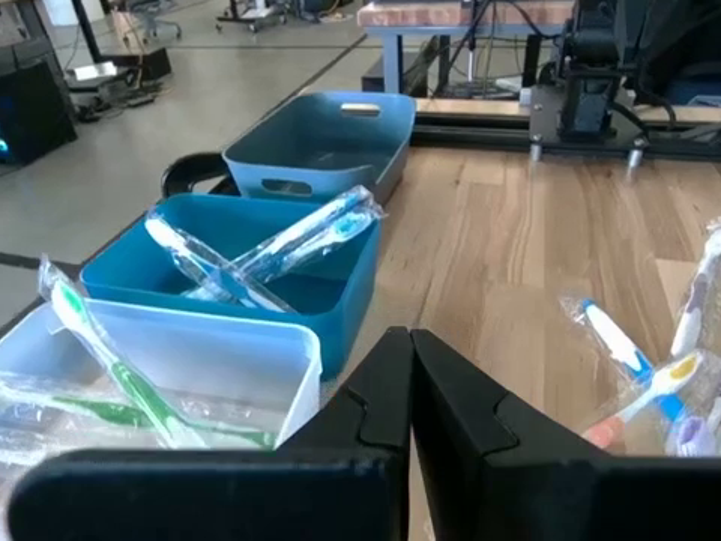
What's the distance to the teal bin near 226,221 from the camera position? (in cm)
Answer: It's roughly 41.2 cm from the lens.
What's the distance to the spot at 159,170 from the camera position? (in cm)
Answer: It's roughly 279.2 cm from the lens.
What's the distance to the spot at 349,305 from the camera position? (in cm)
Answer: It's roughly 30.2 cm from the lens.
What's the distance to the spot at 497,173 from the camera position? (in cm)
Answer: It's roughly 54.8 cm from the lens.
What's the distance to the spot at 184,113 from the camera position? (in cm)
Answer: It's roughly 357.2 cm from the lens.
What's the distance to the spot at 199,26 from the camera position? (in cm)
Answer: It's roughly 545.6 cm from the lens.
